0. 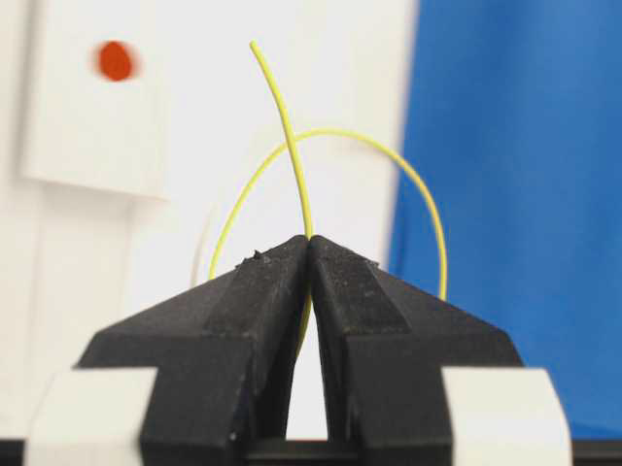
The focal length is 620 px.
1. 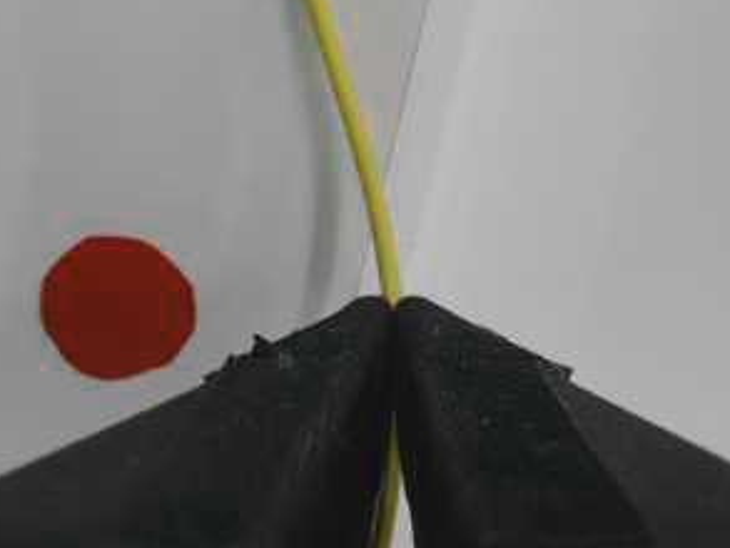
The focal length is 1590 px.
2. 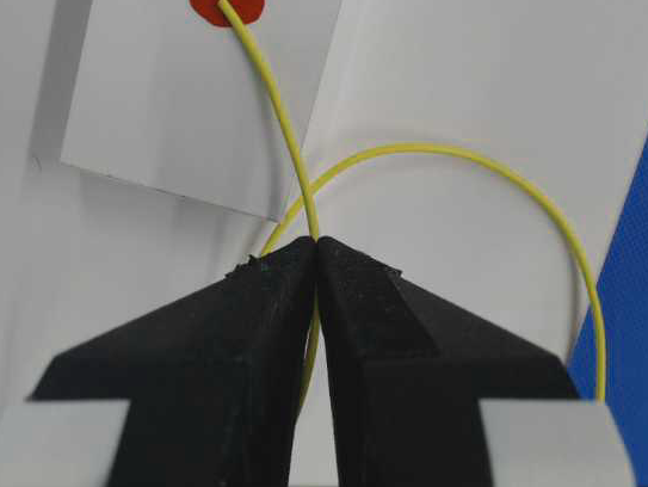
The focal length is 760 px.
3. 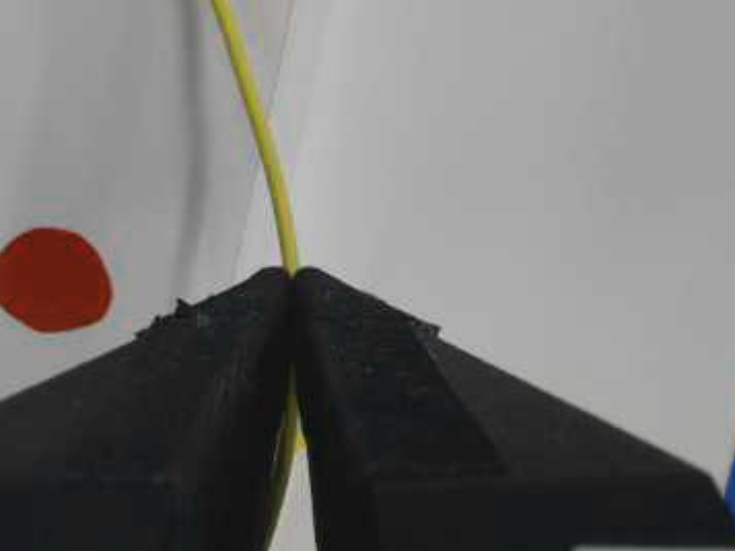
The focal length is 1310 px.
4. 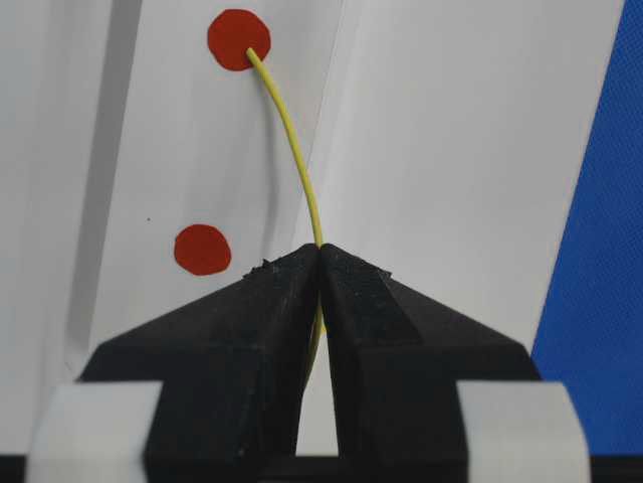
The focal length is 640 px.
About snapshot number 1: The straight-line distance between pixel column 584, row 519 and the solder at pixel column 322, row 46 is 86 mm.
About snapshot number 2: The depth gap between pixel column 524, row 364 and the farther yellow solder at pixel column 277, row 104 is 94 mm.
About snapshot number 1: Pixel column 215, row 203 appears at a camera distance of 173 mm.
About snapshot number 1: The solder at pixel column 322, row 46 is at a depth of 162 mm.
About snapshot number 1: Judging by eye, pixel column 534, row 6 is 198 mm from the camera.
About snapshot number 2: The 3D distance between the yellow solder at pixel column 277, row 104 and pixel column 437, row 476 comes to 120 mm.
